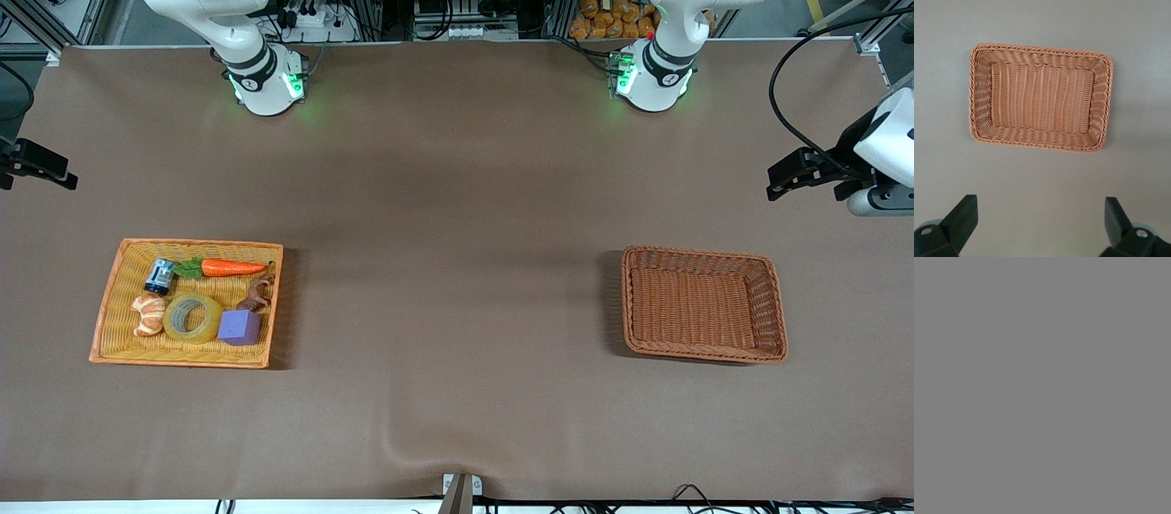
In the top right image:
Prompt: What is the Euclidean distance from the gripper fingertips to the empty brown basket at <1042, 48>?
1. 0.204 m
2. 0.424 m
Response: 2

